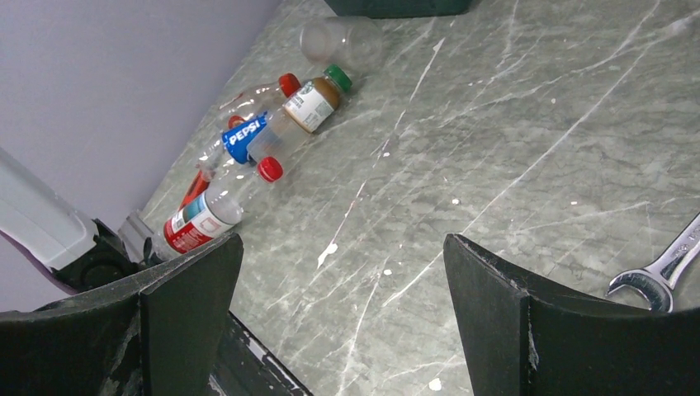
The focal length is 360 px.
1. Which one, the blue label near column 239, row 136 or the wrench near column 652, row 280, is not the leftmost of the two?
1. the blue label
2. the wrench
2
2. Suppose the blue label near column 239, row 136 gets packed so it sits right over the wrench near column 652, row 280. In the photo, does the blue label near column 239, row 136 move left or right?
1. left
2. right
2
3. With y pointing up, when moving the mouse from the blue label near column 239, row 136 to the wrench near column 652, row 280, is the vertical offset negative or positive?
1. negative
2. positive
1
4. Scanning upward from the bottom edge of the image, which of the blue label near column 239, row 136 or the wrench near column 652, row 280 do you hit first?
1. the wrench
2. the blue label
1
